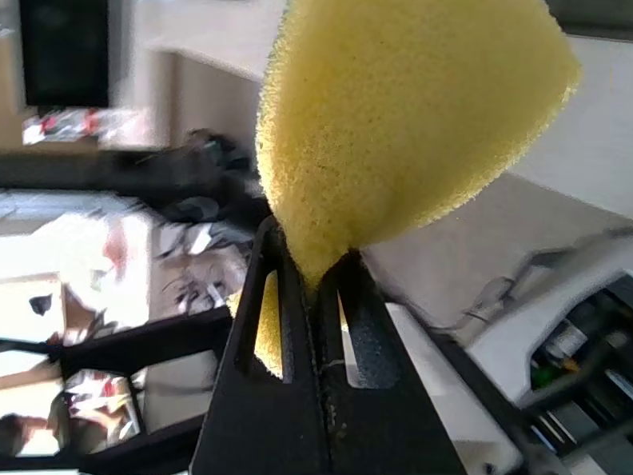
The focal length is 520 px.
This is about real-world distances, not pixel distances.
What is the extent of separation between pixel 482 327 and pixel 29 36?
1311 mm

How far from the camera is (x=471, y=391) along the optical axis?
49.2 centimetres

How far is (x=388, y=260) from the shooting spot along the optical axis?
1915mm

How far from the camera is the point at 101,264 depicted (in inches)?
65.49

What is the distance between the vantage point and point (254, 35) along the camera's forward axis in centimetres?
76.3

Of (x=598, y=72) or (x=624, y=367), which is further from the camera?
(x=624, y=367)

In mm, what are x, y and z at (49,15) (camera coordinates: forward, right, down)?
(1213, -664, -553)

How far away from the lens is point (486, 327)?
1.252 metres

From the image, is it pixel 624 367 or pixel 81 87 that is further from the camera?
pixel 81 87

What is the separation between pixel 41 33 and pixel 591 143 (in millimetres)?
1292

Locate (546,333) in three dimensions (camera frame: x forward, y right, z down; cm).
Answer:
(112.9, 47.4, 20.2)

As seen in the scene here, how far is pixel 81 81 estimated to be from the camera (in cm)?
134.8

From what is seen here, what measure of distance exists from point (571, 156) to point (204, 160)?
40.8 centimetres

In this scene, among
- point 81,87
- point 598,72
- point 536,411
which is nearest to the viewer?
point 598,72

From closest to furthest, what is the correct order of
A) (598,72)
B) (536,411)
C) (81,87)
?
1. (598,72)
2. (536,411)
3. (81,87)

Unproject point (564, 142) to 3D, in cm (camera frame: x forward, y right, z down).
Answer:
(39.1, 17.5, -6.7)

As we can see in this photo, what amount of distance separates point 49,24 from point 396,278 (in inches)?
52.55

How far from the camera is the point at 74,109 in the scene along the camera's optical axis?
137.3cm

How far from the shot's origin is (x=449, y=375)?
51.3 centimetres

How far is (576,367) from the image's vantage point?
108.7 centimetres

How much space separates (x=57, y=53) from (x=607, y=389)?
145.0 centimetres

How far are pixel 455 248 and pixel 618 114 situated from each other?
1326mm
